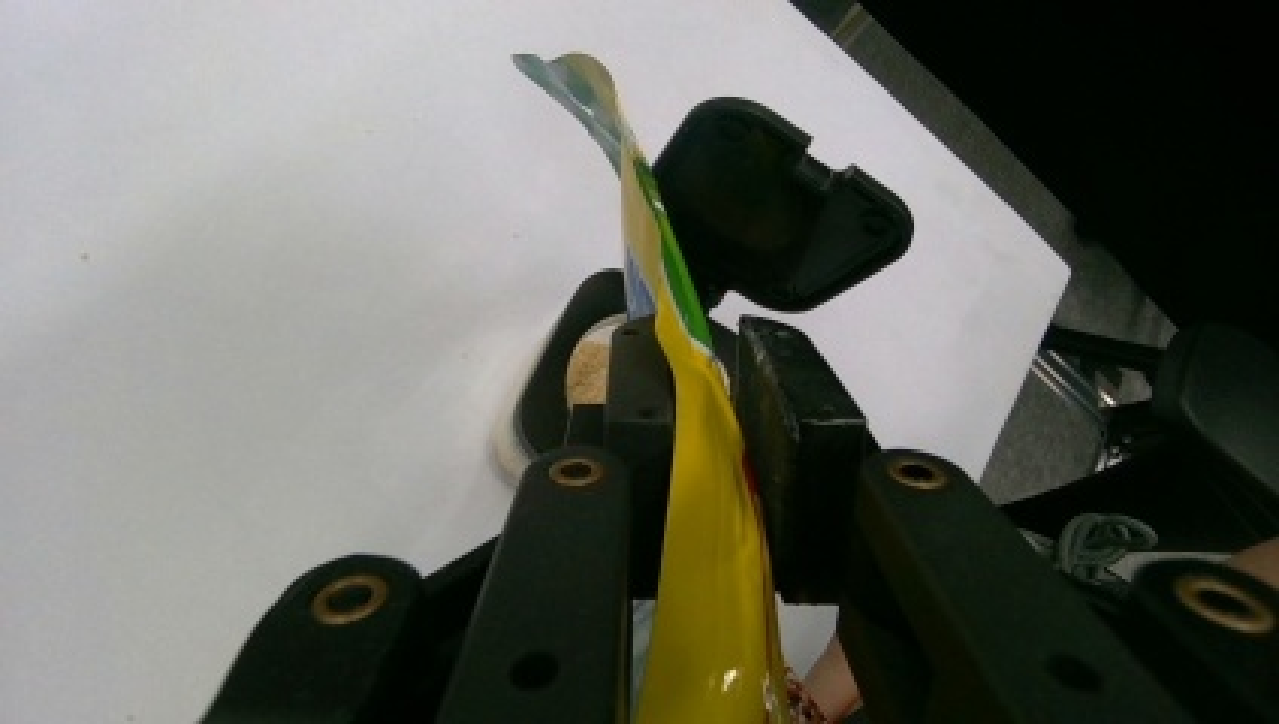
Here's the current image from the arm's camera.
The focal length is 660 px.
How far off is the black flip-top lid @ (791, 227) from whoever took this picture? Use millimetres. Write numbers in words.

One hundred ninety-seven millimetres.

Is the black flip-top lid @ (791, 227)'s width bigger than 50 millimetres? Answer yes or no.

Yes.

